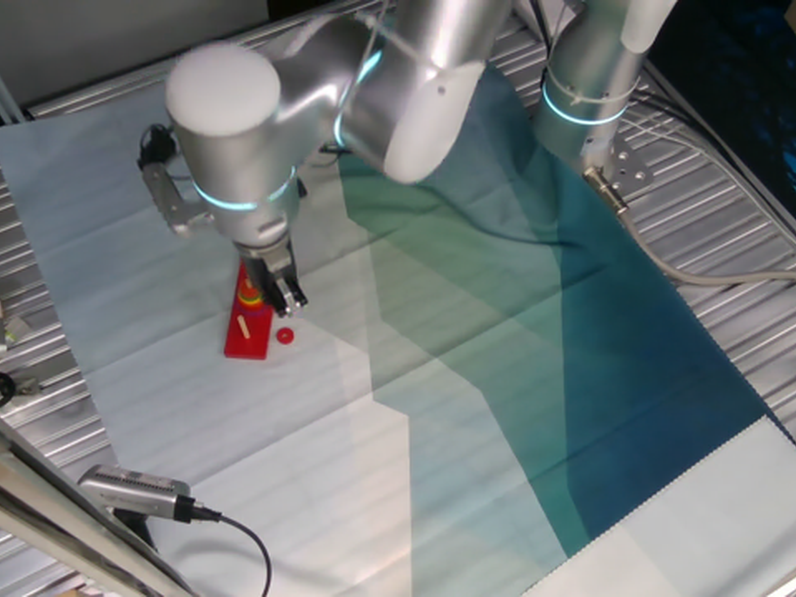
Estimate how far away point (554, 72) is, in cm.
105.6
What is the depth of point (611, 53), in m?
0.975
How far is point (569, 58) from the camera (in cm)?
101.5
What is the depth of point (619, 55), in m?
0.975
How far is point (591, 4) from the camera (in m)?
0.932
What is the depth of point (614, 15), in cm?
92.0
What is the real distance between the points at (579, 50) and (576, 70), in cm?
3.0
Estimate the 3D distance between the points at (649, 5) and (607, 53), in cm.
9.5
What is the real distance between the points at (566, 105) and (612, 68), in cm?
9.3
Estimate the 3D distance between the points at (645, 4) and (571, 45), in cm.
13.3
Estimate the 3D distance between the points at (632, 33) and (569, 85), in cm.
12.3
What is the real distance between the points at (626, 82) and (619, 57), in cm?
6.0
